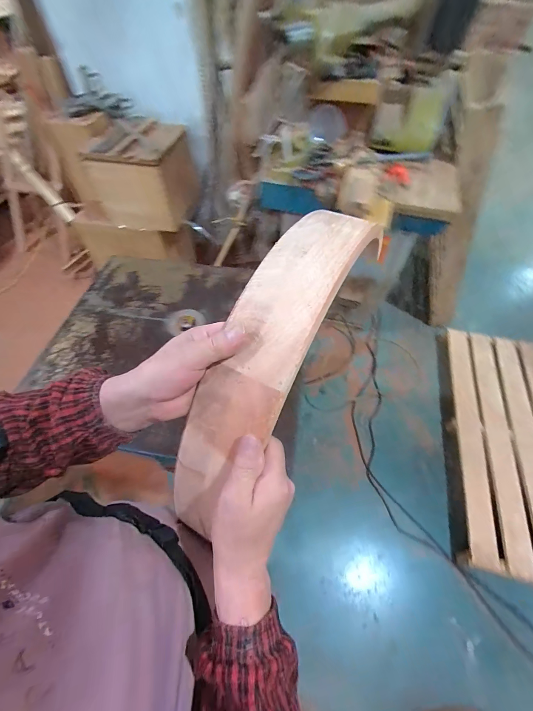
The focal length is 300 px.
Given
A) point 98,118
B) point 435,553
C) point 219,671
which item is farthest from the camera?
point 98,118

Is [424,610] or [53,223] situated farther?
[53,223]

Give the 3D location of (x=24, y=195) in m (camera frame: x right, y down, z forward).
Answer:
(-1.712, -1.129, 2.140)

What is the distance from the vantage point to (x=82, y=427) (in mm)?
299

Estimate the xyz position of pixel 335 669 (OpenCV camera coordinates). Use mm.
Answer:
(224, 1024, 986)

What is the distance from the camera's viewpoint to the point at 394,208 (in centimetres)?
100.4

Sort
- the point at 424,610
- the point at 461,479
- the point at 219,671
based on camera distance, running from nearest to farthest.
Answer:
1. the point at 219,671
2. the point at 424,610
3. the point at 461,479

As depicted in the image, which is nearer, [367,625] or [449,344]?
[367,625]

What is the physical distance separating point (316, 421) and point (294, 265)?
1.315 m

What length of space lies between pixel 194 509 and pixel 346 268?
1.028 ft

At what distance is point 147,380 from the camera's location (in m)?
0.293

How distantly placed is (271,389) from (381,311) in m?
1.778

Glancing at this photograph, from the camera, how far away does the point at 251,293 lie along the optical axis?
12.64 inches

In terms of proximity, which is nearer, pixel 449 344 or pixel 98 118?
pixel 98 118

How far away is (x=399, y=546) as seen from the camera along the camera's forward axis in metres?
1.198

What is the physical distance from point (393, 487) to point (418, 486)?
104 millimetres

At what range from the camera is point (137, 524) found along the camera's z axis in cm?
33.9

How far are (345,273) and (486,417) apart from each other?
1.545 metres

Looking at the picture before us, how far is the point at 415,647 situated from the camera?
38.95 inches

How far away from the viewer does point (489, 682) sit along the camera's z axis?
45.48 inches

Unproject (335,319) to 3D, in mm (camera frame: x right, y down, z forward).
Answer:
(405, -208, 1775)

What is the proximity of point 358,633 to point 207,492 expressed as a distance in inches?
45.39

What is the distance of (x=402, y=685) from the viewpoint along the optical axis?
0.936 m
